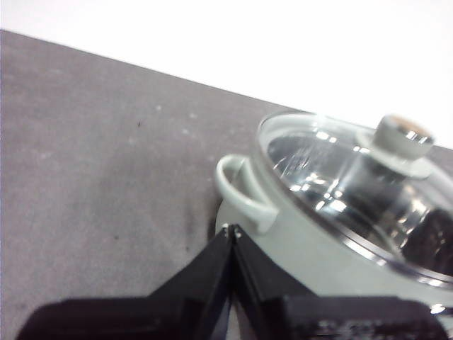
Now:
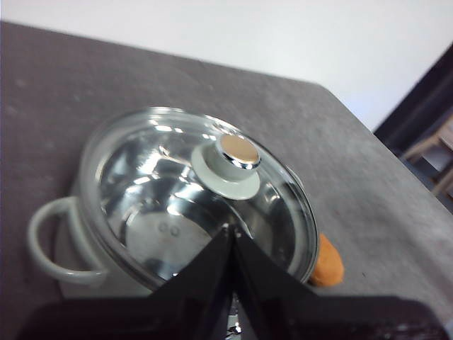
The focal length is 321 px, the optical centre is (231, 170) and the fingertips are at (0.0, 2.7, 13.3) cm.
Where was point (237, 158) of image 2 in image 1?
[410, 130]
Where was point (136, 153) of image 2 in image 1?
[292, 153]
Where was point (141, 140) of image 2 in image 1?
[298, 142]
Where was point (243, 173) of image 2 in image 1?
[413, 149]
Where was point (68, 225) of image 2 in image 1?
[242, 177]
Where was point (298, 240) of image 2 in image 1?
out of view
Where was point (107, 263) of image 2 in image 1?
[277, 201]
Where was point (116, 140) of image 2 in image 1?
[279, 133]
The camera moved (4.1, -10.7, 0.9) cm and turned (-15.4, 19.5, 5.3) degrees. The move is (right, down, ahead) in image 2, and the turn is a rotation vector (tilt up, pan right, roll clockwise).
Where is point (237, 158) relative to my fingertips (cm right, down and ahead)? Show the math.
Match in image 1: (410, 130)
Lens distortion: small
Corrected for the turn = (410, 130) rotated by (15.4, -19.5, -5.3) degrees = (285, 36)
Parallax in y = 36 - 158 = -122 px
Pixels from centre = 36 - 170 = -134 px
Depth = (focal length × move down - pixels from centre × move ahead) / parallax = (321 × (-10.7) - (-134) × 0.9) / (-122) = (-3434.7 - (-120.6)) / (-122) = -3314.1 / (-122) = 27.2 cm
Right of the camera = (x - centre x) × depth / focal length = (237 - 231) × 27.2 / 321 = 0.5 cm
Down from the camera = (y - centre y) × depth / focal length = (158 - 170) × 27.2 / 321 = -1.0 cm
From the fingertips = (right, down, depth) - fingertips = (0.5, -1.0, 27.2) - (0.0, 2.7, 13.3) = (0.5, -3.7, 13.9) cm
Would the fingertips close on that exact spot? no
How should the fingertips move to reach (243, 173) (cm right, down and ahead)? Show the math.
Match in image 1: (413, 149)
Lens distortion: small
Corrected for the turn = (413, 149) rotated by (15.4, -19.5, -5.3) degrees = (287, 55)
Parallax in y = 55 - 173 = -118 px
Pixels from centre = 55 - 170 = -115 px
Depth = (focal length × move down - pixels from centre × move ahead) / parallax = (321 × (-10.7) - (-115) × 0.9) / (-118) = (-3434.7 - (-103.5)) / (-118) = -3331.2 / (-118) = 28.2 cm
Right of the camera = (x - centre x) × depth / focal length = (243 - 231) × 28.2 / 321 = 1.1 cm
Down from the camera = (y - centre y) × depth / focal length = (173 - 170) × 28.2 / 321 = 0.3 cm
From the fingertips = (right, down, depth) - fingertips = (1.1, 0.3, 28.2) - (0.0, 2.7, 13.3) = (1.1, -2.4, 14.9) cm
Would the fingertips close on that exact spot? no
